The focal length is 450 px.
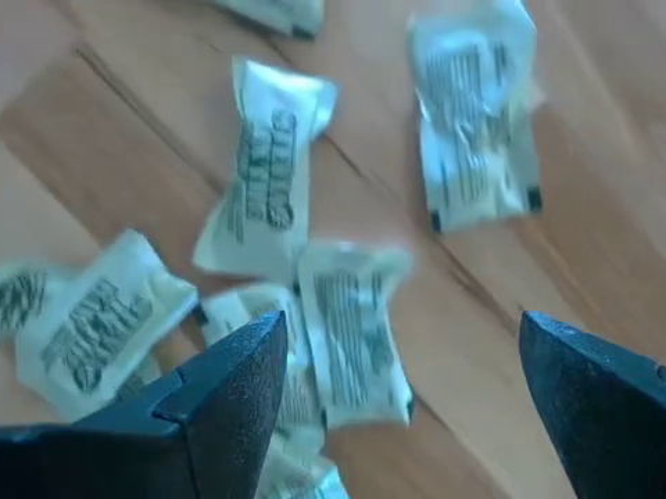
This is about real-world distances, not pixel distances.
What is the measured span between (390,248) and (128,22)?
0.328 ft

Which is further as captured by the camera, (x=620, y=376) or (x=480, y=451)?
(x=480, y=451)

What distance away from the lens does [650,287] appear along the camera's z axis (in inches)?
5.32

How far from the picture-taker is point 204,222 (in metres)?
0.14

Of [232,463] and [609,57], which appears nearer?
[232,463]

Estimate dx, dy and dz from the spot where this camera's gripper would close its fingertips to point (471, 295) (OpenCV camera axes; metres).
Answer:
(0.025, -0.005, 0.032)

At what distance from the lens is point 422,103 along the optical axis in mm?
131

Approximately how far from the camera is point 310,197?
138 millimetres

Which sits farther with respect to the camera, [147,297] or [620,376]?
[147,297]

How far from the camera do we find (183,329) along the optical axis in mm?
147

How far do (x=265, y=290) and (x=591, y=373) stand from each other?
9.4 cm

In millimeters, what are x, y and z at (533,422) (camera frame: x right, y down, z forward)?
(66, 57, 145)

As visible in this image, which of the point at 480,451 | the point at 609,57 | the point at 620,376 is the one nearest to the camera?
the point at 620,376

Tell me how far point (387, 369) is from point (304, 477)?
0.168 feet

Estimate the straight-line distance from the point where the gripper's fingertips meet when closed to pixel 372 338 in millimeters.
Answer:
31

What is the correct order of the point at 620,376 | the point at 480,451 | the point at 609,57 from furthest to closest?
the point at 480,451, the point at 609,57, the point at 620,376

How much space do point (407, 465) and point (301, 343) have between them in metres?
0.06

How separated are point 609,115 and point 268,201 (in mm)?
104

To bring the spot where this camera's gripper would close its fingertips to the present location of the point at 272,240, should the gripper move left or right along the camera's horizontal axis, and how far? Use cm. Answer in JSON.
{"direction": "left", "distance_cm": 3.6}

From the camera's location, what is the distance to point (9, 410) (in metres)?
0.16

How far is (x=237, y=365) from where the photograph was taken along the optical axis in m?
0.08

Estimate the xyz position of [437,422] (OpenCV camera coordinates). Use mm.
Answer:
(35, 57, 147)

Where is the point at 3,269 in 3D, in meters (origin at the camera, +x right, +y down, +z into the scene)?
(-0.101, 0.006, 0.146)

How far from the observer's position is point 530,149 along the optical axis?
0.427ft

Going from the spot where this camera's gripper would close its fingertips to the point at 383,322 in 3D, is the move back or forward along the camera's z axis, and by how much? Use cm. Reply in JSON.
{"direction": "forward", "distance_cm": 2.8}

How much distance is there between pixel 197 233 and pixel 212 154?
0.02 metres

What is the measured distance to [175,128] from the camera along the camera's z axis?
0.14 metres
